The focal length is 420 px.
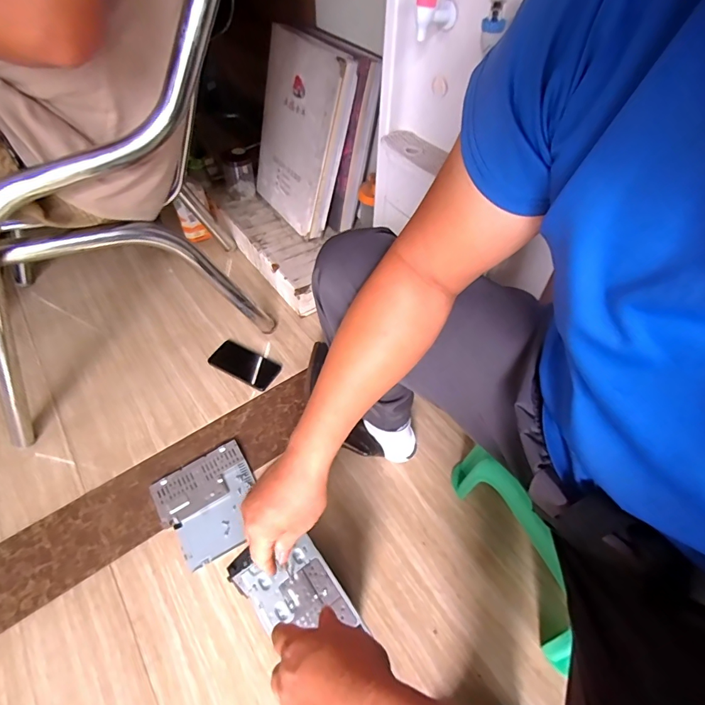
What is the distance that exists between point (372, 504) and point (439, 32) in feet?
2.507

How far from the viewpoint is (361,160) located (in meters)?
1.089

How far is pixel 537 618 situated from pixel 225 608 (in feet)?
1.663

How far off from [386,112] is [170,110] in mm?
334

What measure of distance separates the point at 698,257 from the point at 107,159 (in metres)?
0.654

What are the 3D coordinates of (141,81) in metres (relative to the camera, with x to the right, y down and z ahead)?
(-0.307, -0.395, 0.612)

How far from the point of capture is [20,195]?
54.4 cm

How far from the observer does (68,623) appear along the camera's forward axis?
0.676 meters

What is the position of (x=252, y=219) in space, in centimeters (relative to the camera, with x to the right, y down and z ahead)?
(-29.2, -39.0, 123.2)

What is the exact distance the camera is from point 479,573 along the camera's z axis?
723 mm

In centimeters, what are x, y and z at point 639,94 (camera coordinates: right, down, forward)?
(13.1, -11.8, 19.2)

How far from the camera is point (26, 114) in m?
0.545

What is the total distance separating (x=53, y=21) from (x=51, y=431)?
29.40 inches

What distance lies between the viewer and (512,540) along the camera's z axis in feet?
2.469

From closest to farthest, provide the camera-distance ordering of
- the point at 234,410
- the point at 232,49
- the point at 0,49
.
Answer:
the point at 0,49
the point at 234,410
the point at 232,49

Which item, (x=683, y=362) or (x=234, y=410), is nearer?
(x=683, y=362)

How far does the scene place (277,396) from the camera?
3.101 ft

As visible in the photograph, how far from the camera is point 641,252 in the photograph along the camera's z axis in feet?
0.715

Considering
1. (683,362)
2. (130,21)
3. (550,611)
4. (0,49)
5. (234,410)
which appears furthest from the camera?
(234,410)

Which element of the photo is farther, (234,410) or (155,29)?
(234,410)

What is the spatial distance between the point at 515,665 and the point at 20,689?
74.6 centimetres

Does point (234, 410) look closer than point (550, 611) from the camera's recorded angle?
No

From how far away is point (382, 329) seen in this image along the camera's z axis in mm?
415
